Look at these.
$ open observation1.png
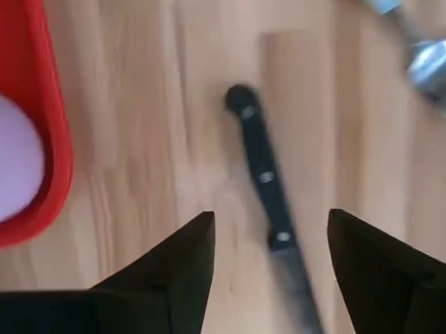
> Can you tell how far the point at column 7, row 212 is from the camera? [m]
0.170 metres
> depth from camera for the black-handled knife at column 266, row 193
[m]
0.196 metres
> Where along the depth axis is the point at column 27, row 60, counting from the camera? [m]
0.199 metres
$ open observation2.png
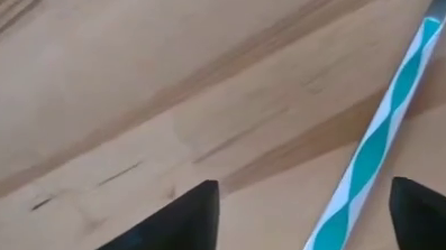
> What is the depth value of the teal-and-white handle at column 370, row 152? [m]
0.126 metres
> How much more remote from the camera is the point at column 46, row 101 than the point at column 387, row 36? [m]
0.057 metres
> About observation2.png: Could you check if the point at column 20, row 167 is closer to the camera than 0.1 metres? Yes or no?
No
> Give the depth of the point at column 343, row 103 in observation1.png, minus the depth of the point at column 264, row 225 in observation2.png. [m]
0.028 metres
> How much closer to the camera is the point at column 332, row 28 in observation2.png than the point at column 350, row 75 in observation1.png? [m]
0.048 metres
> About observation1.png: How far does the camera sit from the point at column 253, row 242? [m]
0.211 metres
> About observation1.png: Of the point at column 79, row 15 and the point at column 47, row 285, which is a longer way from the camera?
The point at column 47, row 285
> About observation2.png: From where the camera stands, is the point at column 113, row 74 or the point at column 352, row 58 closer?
The point at column 352, row 58
